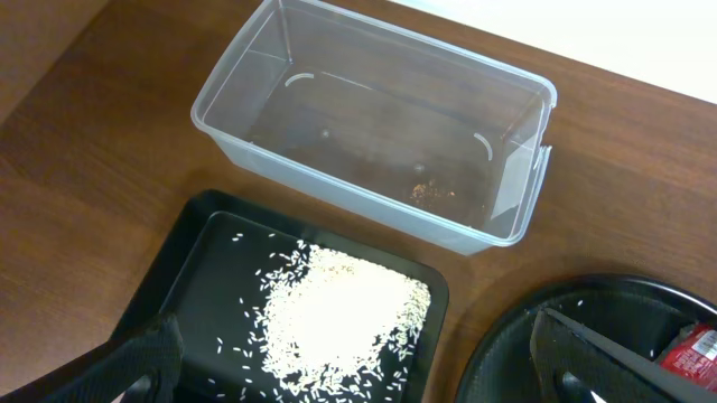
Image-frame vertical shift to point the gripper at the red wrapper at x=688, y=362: down
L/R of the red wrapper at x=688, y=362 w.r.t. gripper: right
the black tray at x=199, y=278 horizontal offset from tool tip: left by 16 cm
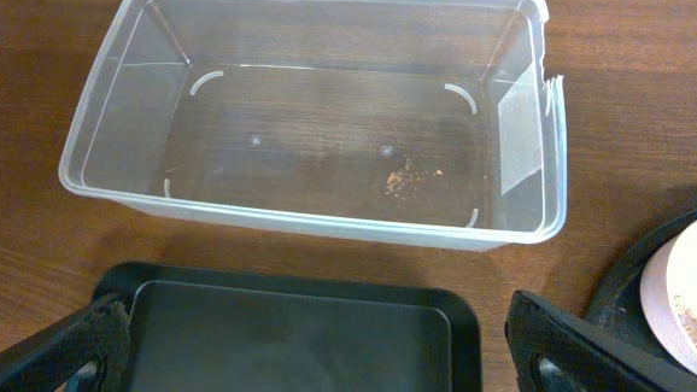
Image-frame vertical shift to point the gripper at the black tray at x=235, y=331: down
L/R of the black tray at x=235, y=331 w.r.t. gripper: left
